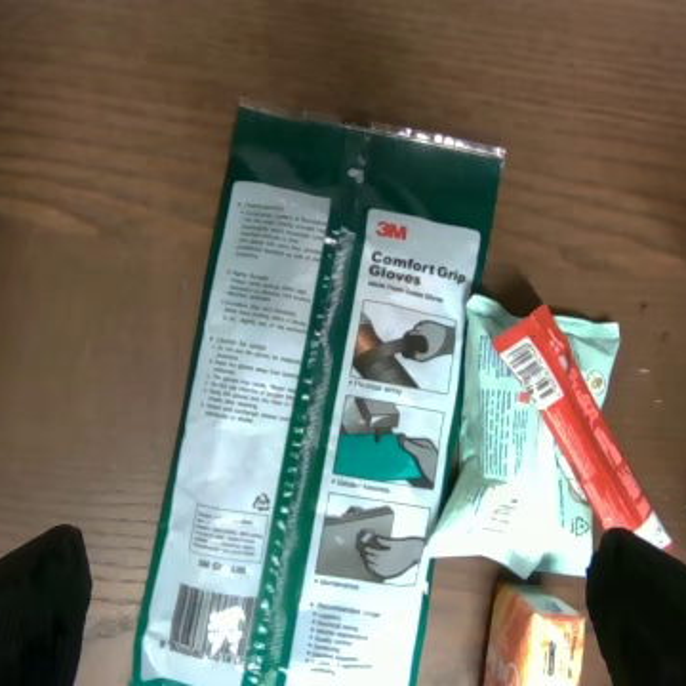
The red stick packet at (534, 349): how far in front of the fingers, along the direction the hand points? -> Around 18.5 cm
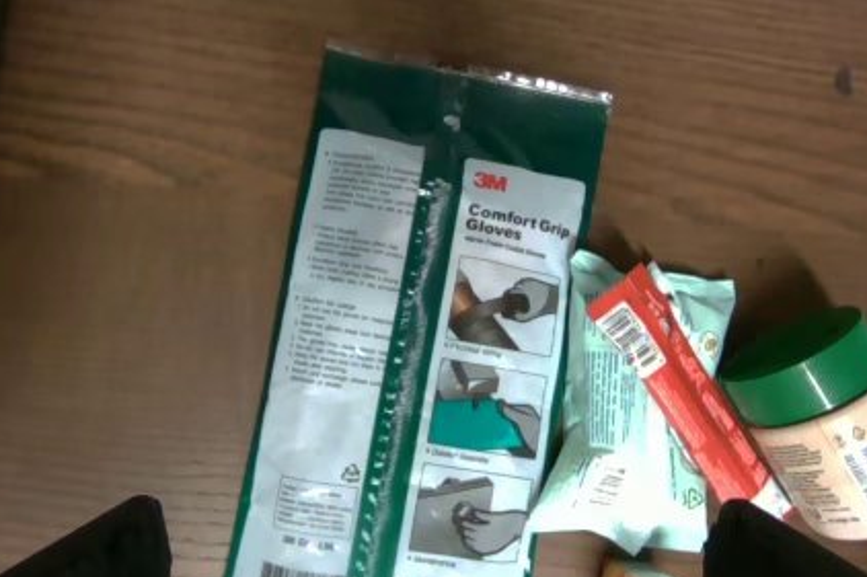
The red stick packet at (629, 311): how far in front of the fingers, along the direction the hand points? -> Around 18.4 cm
